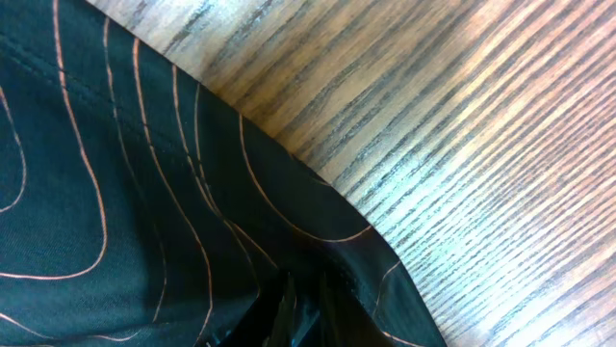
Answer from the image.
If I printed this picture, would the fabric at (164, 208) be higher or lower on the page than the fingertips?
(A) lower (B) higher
(B)

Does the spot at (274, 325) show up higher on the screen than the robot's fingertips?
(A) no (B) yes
(A)

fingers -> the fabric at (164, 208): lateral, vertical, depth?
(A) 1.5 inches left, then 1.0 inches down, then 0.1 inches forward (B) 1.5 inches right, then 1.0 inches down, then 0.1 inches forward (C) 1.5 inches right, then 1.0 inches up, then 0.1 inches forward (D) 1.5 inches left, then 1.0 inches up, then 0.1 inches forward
(D)

